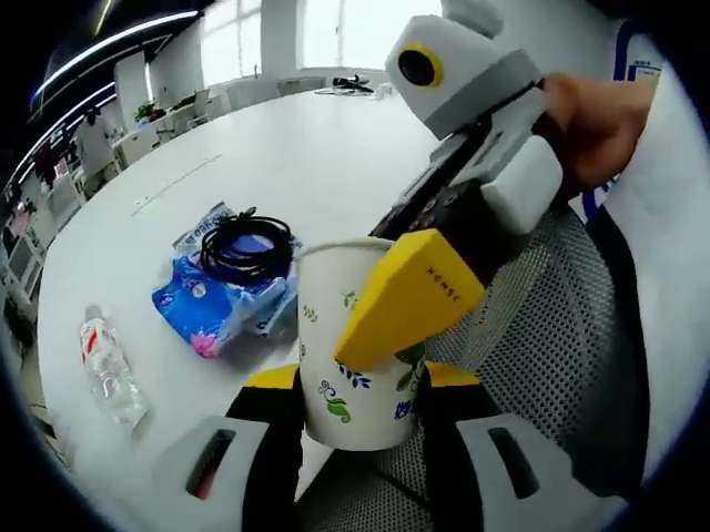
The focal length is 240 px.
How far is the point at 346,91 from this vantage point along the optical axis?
124.1 cm

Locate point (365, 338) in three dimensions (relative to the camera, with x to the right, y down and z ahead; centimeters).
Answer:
(0.1, 2.3, 7.1)

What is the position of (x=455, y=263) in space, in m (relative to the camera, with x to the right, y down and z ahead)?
(0.025, 0.000, 0.060)

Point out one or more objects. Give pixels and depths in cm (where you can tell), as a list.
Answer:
- grey mesh chair (555, 367)
- white table (334, 143): 51.6 cm
- clear water bottle (105, 354)
- coiled black cable (245, 238)
- white paper cup (321, 333): 8.4 cm

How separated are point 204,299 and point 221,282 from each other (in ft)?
0.083

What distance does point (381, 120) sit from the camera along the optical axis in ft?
2.339

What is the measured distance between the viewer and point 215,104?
2.223 metres

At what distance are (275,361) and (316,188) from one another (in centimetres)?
27.8

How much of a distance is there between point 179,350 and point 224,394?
7.3 centimetres

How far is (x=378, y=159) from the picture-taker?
18.28 inches

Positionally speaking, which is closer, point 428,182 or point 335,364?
point 335,364

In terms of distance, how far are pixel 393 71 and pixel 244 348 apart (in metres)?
0.244

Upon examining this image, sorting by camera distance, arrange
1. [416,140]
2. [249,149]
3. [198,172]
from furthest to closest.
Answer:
[416,140] → [249,149] → [198,172]

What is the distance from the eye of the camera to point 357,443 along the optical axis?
2.81 inches

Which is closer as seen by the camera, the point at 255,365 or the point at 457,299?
the point at 457,299

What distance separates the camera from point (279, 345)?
0.195m

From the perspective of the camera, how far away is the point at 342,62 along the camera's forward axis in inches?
75.01

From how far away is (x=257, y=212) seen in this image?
1.051 feet
